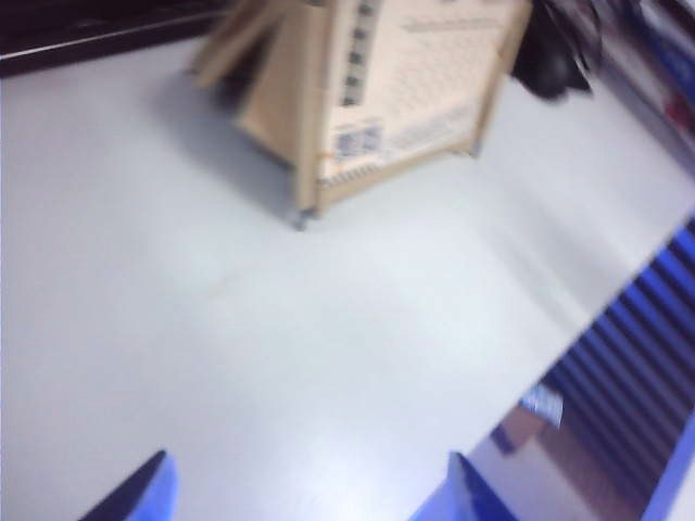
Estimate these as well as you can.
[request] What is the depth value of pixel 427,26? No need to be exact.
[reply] 28 cm
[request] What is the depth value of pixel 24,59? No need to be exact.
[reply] 27 cm
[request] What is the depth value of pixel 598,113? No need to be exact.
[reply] 54 cm
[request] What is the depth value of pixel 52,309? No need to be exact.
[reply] 22 cm
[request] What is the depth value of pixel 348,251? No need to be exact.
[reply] 31 cm
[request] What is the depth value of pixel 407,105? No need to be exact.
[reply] 31 cm
